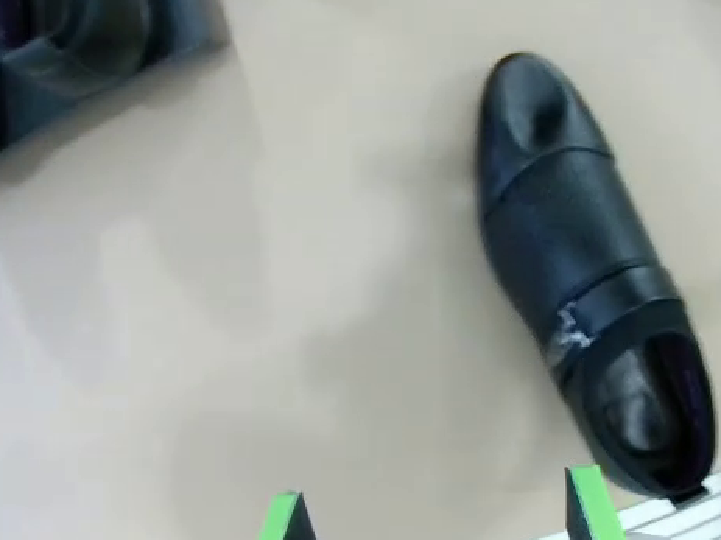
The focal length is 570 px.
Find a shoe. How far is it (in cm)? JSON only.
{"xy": [576, 266], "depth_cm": 28.7}
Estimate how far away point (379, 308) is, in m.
0.352
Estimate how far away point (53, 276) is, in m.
0.332
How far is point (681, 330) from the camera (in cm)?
26.2
